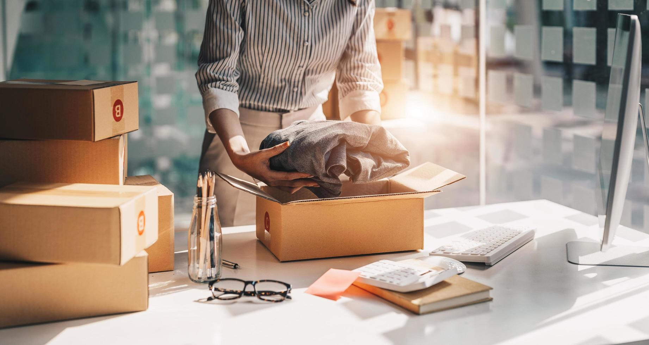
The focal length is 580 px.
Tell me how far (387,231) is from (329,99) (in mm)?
1308

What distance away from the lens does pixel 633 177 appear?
1.59 m

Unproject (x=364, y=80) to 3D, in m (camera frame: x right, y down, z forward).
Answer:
(0.11, -0.26, 1.65)

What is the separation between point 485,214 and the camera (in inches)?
59.9

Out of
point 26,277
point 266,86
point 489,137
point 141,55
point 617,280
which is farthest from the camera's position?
point 489,137

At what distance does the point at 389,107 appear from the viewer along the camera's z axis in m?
2.55

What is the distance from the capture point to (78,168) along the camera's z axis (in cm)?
99

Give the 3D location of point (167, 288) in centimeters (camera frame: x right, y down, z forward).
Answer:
(-27, 20, 100)

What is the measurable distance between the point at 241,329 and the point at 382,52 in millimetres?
1883

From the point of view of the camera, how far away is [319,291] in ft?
3.18

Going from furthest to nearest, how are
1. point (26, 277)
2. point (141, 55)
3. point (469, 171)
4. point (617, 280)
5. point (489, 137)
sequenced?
point (489, 137)
point (469, 171)
point (141, 55)
point (617, 280)
point (26, 277)

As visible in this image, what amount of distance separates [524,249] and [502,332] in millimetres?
449

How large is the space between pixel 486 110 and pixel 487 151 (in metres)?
0.32

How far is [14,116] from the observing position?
0.98 meters

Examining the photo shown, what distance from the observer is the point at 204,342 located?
792 mm

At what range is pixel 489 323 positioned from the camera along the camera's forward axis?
0.85 metres

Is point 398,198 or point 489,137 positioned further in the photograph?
point 489,137

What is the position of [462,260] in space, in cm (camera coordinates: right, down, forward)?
(27, 17, 112)

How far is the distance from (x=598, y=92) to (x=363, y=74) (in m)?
1.18

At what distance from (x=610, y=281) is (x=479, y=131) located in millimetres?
2294

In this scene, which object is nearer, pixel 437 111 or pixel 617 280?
pixel 617 280

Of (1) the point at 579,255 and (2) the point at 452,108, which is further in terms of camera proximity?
(2) the point at 452,108

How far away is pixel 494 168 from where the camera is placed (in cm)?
411
